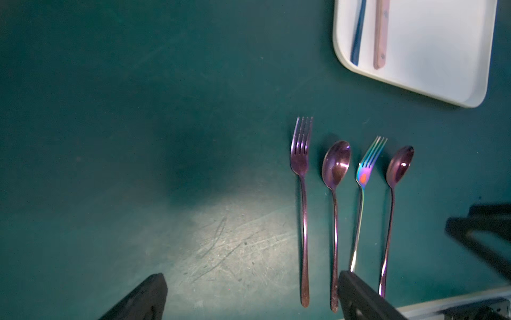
**Question:** What left-right shift would put the TCP in line with the white tray at 440,32? Use a full sentence.
**Answer:** The off-center distance of the white tray at 440,32 from the gripper centerline is 278 mm right.

**Question:** How much does the wrist need to advance for the fingertips to be even with the white tray at 440,32? Use a full sentence.
**Answer:** The approach-axis offset between the TCP and the white tray at 440,32 is 257 mm.

**Question:** up/down in my cam frame to face the white tray at 440,32
Use a full sentence.
**Answer:** To aim directly at the white tray at 440,32, the end effector must shift, in its own camera frame, up.

